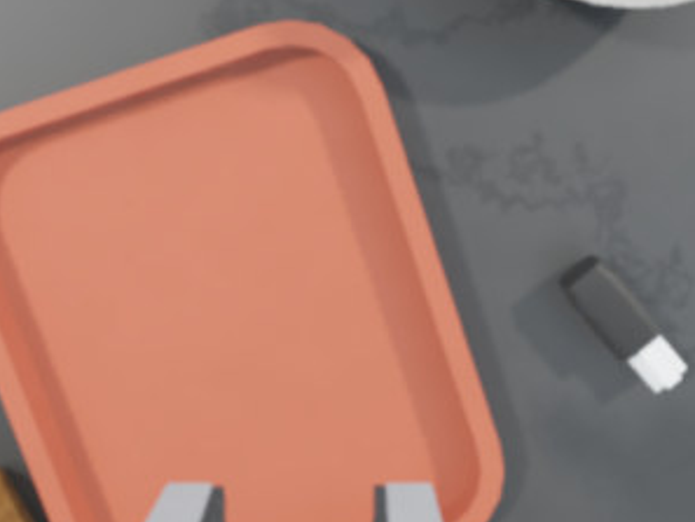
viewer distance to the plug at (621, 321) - 7.9 in
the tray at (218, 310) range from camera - 8.4 in
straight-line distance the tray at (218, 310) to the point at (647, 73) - 6.0 in
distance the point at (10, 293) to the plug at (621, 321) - 7.3 in
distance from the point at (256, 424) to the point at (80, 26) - 5.3 in
